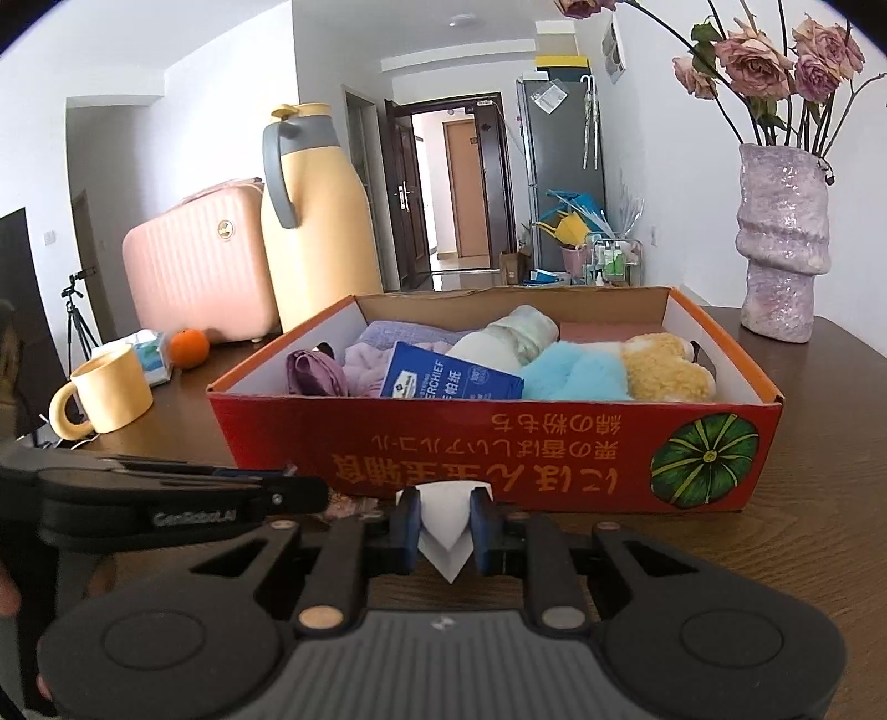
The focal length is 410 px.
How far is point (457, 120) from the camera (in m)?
3.994
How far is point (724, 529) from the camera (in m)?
0.173
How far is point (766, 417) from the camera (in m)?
0.150
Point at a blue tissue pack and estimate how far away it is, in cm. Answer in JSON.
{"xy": [417, 373], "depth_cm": 21.6}
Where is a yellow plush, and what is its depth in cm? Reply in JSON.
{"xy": [663, 373], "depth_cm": 21.1}
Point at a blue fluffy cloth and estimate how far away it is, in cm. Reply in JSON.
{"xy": [568, 371], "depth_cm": 22.8}
